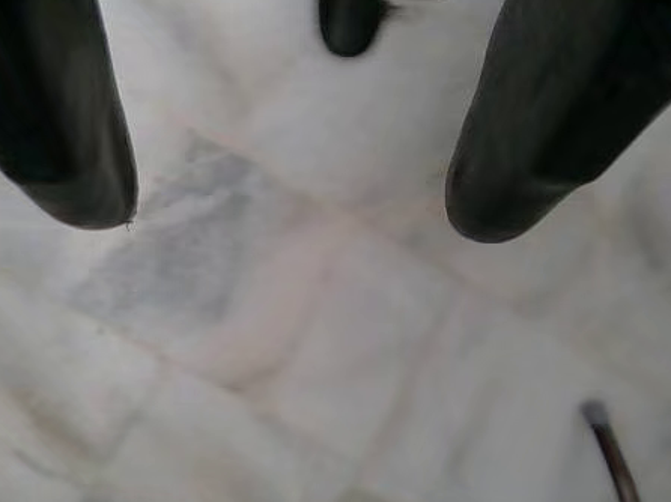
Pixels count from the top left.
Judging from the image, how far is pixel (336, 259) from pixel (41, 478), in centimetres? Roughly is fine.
45 centimeters
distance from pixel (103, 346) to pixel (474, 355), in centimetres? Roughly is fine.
44 centimeters
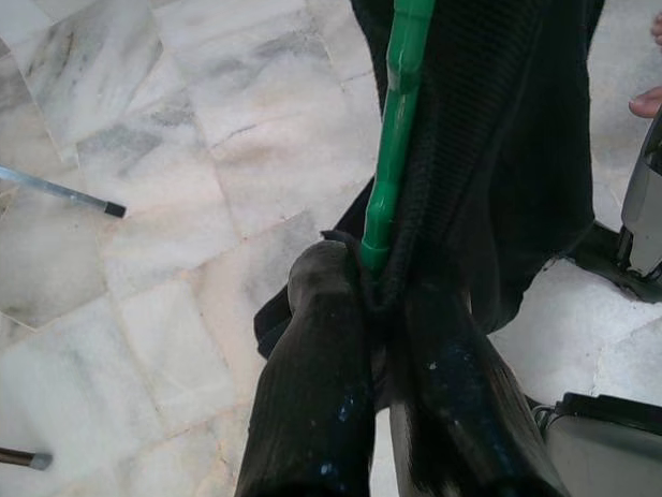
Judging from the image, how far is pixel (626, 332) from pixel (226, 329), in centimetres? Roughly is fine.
62 centimeters
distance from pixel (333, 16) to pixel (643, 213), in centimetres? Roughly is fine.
66 centimeters
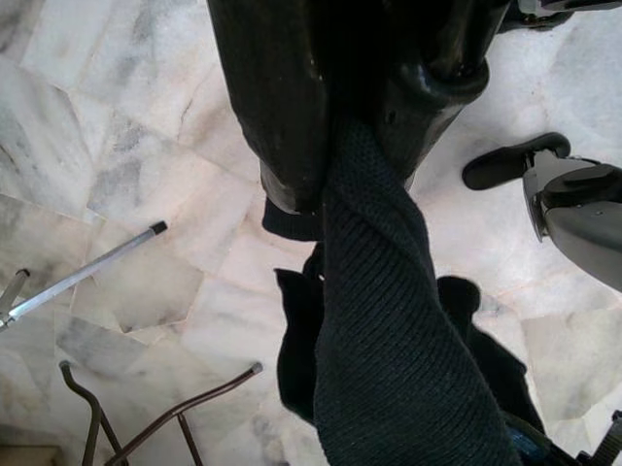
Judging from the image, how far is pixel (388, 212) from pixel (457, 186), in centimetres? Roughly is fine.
77 centimeters
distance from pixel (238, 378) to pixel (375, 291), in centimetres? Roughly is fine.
104 centimeters
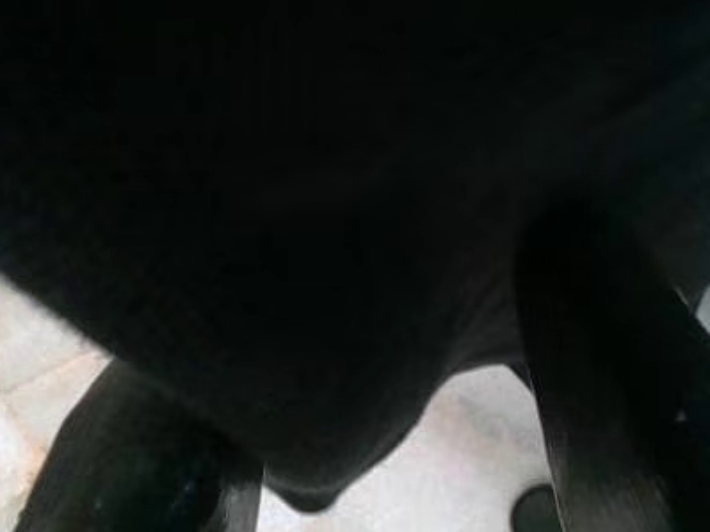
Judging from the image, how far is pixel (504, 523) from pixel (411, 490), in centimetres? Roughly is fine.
8 centimeters
